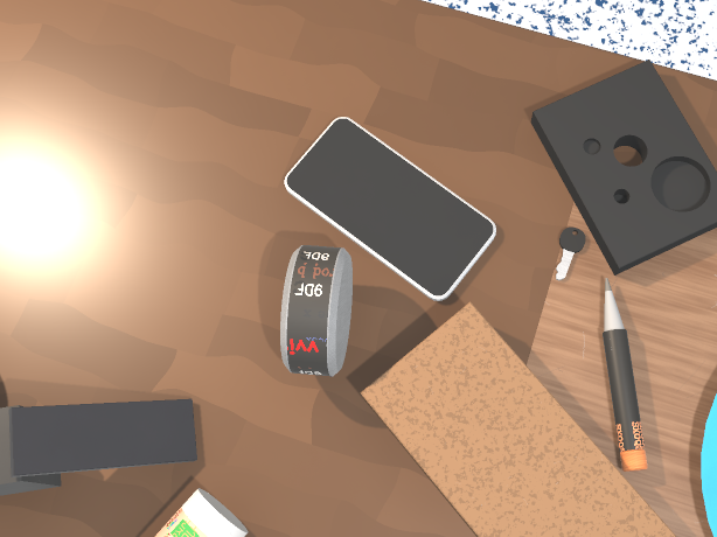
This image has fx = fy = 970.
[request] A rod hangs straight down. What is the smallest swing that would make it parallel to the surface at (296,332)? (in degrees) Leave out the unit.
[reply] 57
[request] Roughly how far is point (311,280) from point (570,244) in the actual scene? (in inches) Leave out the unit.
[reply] 8
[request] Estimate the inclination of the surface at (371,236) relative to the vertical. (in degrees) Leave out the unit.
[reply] 90
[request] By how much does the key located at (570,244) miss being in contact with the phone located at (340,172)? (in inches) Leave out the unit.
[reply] 2
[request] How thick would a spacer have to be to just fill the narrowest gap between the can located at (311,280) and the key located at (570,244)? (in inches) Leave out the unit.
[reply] 6
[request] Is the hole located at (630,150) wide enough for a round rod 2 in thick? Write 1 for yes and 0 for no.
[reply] 0
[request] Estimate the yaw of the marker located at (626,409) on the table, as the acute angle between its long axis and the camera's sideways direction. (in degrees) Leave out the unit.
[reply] 86
